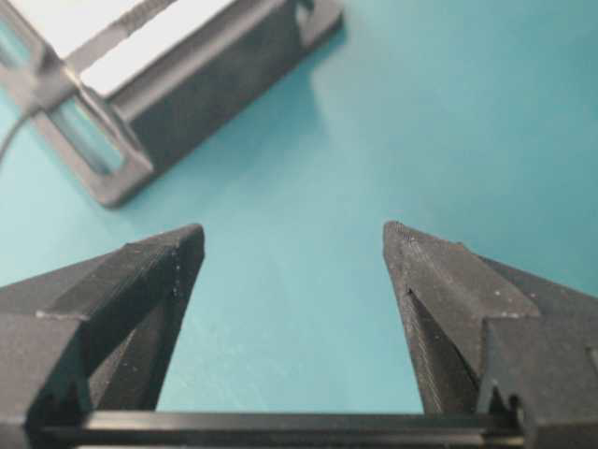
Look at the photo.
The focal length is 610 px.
| the spot at pixel (23,17) range from camera | 34.4 cm |
| depth reading for the spot at pixel (429,354) | 12.5 cm |
| the spot at pixel (448,86) z distance from camera | 31.7 cm |
| the spot at pixel (132,115) or the spot at pixel (251,424) farther away | the spot at pixel (132,115) |
| the spot at pixel (231,352) depth | 27.3 cm |
| the spot at pixel (87,195) z-depth | 32.5 cm |
| true distance the spot at pixel (23,17) to the spot at pixel (87,195) | 11.3 cm |
